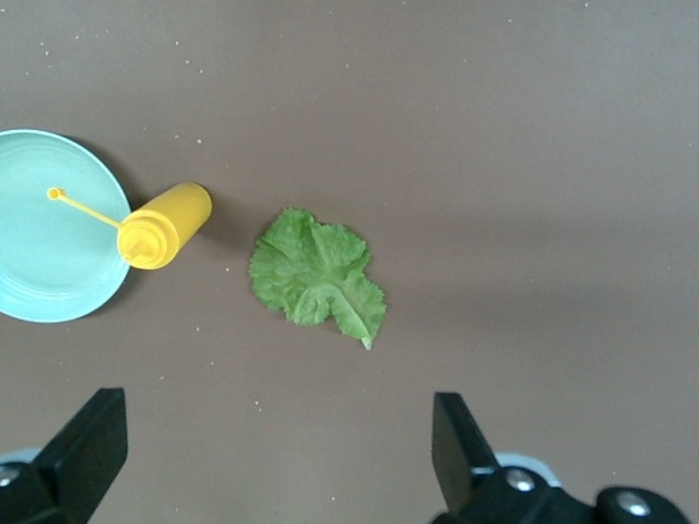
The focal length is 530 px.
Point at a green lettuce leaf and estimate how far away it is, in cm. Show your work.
Position in the image: (308, 264)
Endpoints: (256, 248), (384, 302)
Span in the image = sqrt((384 - 256)^2 + (302 - 248)^2) = 139 px
Real span ≈ 14.5 cm
Depth = focal length * real span / span in the image = 530 * 14.5 / 139 = 55.3 cm
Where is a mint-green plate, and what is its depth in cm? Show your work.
Position in the image: (34, 257)
Endpoints: (33, 130), (33, 320)
Span in the image = 320 - 130 = 190 px
Real span ≈ 19.7 cm
Depth = focal length * real span / span in the image = 530 * 19.7 / 190 = 55.0 cm
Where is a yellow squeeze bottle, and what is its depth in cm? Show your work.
Position in the image: (155, 232)
Endpoints: (145, 204), (183, 242)
Span in the image = sqrt((183 - 145)^2 + (242 - 204)^2) = 54 px
Real span ≈ 4.2 cm
Depth = focal length * real span / span in the image = 530 * 4.2 / 54 = 41.2 cm
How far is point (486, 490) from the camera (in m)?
0.102
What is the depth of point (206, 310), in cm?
56.2
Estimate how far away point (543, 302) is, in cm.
55.4
